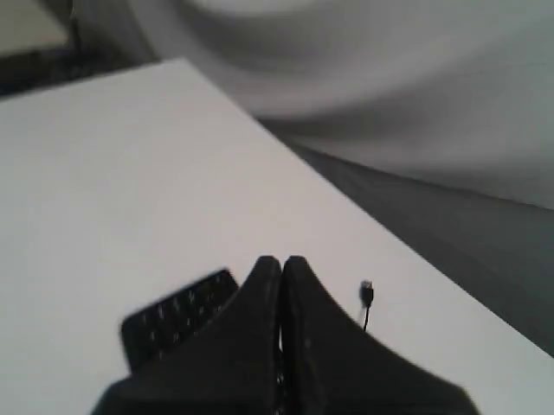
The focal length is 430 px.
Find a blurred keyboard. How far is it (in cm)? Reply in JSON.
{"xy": [177, 316], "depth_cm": 50.1}
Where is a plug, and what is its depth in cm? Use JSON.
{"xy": [368, 293], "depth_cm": 55.2}
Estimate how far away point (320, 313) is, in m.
0.08
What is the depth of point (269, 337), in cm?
7.4
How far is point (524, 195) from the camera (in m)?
0.67
